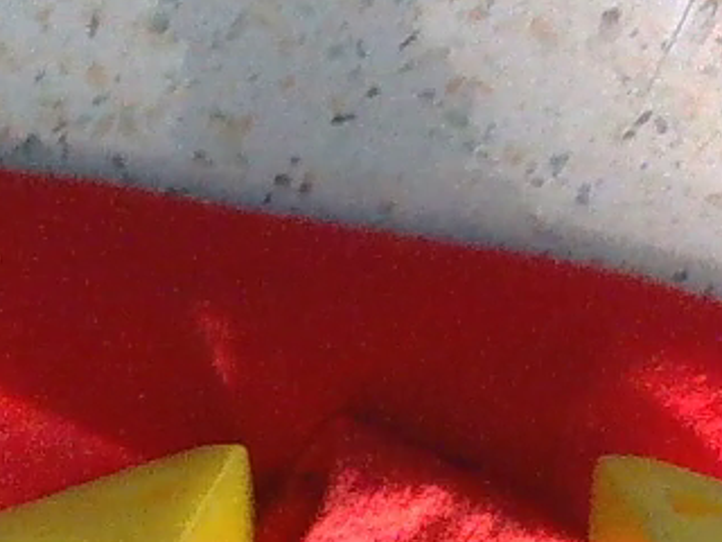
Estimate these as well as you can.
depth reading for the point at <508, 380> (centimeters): 9.6
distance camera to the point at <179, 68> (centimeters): 10.1
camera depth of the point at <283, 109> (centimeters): 10.3
